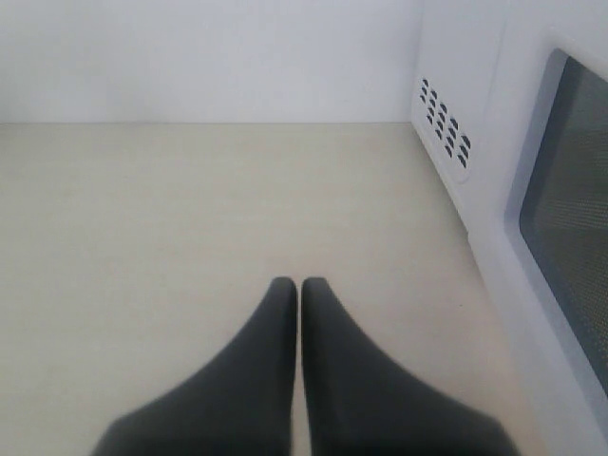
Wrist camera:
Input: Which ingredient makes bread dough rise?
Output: Yeast.
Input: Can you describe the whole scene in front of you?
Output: I'm looking over a plain beige surface with nothing lying on it, and a white wall or panel runs along the back. On the right stands a white, box-like object with a group of small slots in its side and a dark grey panel in its front. My two dark gripper fingers point forward from the bottom of the view.
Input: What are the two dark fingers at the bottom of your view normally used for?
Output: They are normally used for gripping and holding objects.
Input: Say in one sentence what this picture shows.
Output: It shows a pale, empty flat surface with a white wall or panel behind it, part of a white appliance-like object on the right, and my dark gripper fingers at the bottom.
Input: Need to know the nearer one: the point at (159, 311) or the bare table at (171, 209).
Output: the point at (159, 311)
